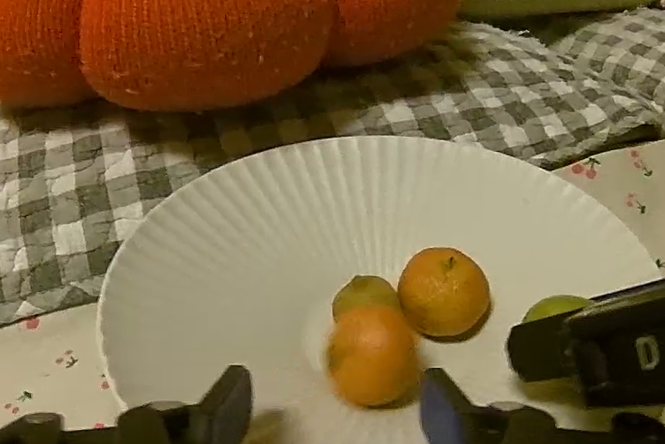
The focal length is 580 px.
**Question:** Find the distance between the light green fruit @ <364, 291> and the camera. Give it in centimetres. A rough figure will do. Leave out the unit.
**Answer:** 21

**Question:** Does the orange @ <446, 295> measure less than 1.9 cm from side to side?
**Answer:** no

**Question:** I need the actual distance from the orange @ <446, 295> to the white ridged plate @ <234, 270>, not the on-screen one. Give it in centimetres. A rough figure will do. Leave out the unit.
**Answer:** 9

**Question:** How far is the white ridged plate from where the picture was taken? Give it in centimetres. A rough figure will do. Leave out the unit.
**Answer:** 23

